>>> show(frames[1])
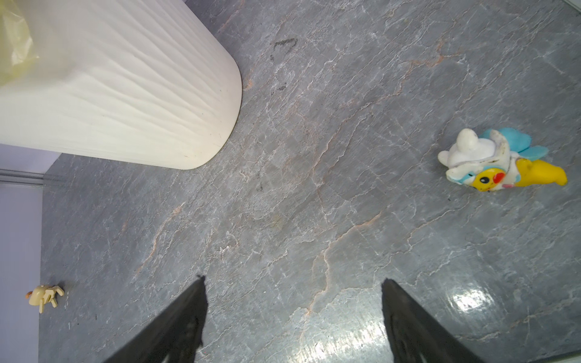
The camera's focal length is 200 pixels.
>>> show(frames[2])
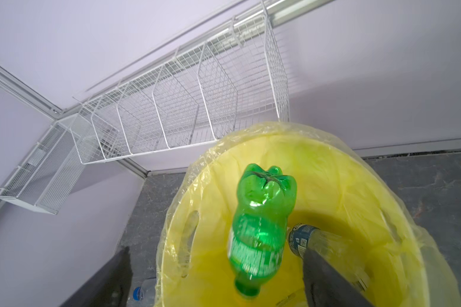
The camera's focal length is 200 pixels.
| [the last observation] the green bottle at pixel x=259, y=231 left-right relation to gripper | right |
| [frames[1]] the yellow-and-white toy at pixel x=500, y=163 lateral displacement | right by 15.6 centimeters |
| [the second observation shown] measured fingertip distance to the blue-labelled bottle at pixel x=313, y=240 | 32.7 centimeters |
